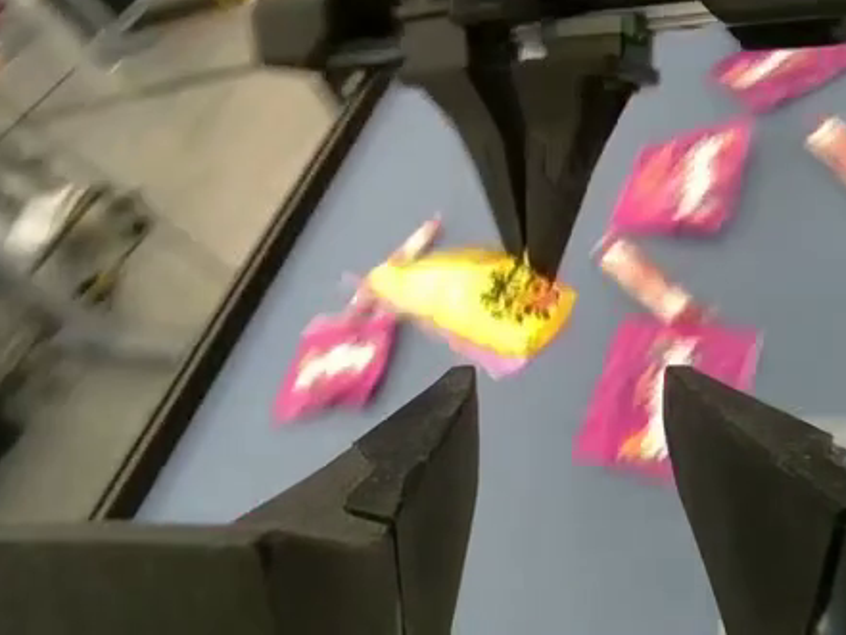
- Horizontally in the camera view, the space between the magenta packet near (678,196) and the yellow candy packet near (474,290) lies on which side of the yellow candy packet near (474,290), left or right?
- right
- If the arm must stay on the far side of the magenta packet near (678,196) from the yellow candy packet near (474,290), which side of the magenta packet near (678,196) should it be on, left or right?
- right
